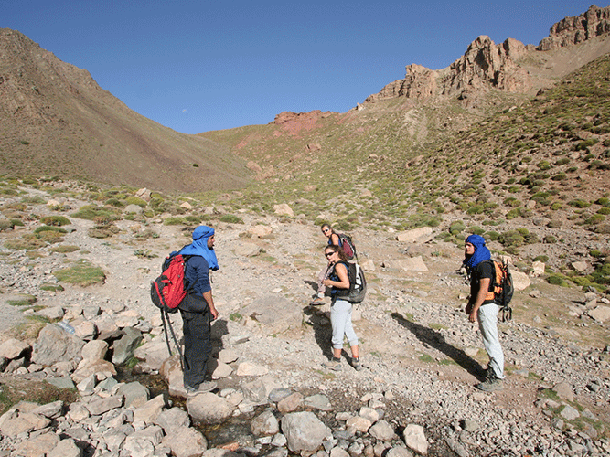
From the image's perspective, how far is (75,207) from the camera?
19.1 m

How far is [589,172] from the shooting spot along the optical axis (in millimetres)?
20048

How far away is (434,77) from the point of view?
72.1 m

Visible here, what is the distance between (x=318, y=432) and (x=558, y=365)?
16.8ft

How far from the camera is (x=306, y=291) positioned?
9.99 metres

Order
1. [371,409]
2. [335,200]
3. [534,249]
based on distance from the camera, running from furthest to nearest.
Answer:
1. [335,200]
2. [534,249]
3. [371,409]

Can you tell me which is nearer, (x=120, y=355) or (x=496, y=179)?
(x=120, y=355)

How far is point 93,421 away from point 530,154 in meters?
31.8

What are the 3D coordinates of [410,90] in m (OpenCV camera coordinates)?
(24.12, -31.36, 71.05)

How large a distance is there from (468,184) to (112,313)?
27.3 meters

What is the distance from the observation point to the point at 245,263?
12560 millimetres

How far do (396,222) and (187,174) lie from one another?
139 ft

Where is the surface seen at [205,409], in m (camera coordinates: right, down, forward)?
(-1.46, 2.69, 4.75)

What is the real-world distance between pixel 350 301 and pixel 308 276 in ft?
19.9

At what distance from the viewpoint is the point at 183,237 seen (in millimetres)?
15919

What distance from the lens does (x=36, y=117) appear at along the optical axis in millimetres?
47498

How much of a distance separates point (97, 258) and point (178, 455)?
9761mm

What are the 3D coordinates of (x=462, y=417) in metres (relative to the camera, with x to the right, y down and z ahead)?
(2.36, 2.82, 4.63)

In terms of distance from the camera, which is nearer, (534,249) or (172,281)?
(172,281)

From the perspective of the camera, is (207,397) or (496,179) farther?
(496,179)

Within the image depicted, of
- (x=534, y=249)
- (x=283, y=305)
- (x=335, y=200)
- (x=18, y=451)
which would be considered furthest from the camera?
(x=335, y=200)

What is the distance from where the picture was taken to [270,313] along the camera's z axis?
7576 millimetres

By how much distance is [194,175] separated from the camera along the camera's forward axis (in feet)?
180
